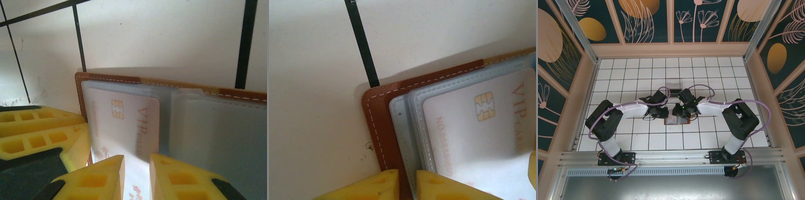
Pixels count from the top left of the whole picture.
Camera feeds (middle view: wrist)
Centering the claw on the white credit card located at (485, 128) means moving it 3.4 cm right and 2.1 cm up.
Projected onto the approach axis, the distance from the fingertips to the white credit card located at (485, 128) comes to 0.9 cm.
